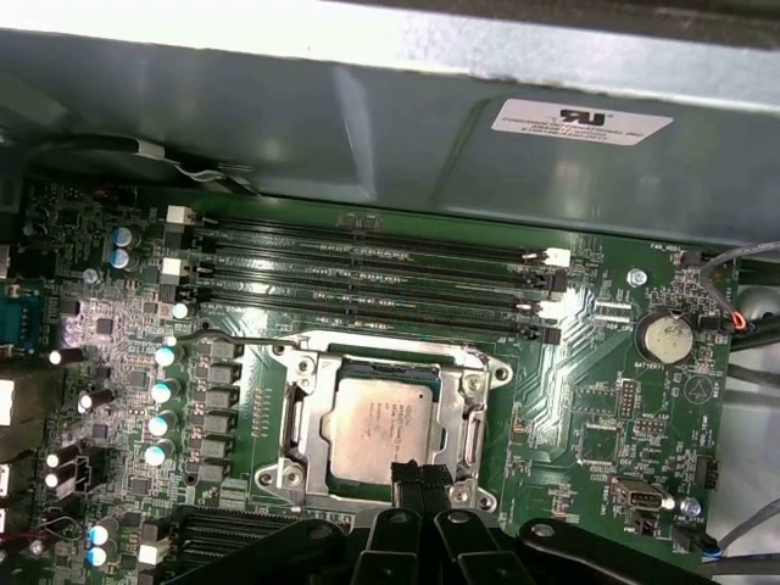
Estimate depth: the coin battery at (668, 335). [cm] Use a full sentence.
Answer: From the lens, the coin battery at (668, 335) is about 19.7 centimeters away.
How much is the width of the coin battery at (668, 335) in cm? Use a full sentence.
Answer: The span of the coin battery at (668, 335) from edge to edge is 2.3 centimeters.
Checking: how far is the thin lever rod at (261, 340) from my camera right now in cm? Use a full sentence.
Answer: In camera coordinates, the thin lever rod at (261, 340) has a depth of 19.0 centimeters.
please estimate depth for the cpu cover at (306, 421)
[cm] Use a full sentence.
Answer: The camera depth at the cpu cover at (306, 421) is 19.6 centimeters.
